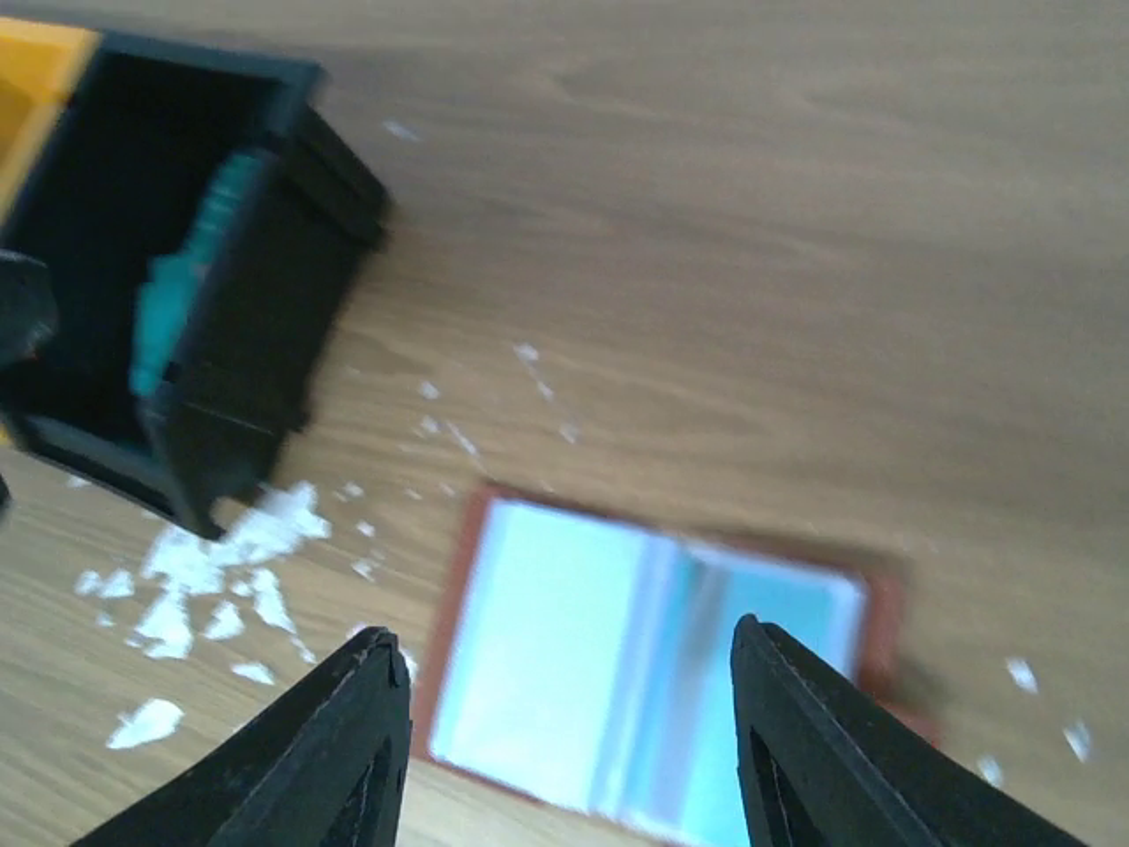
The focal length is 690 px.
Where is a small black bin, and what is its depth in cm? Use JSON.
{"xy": [267, 353], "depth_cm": 27.7}
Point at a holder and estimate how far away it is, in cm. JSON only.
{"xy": [258, 300], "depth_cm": 26.4}
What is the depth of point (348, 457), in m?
0.296
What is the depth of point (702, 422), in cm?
26.0
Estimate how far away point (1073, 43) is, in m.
0.258
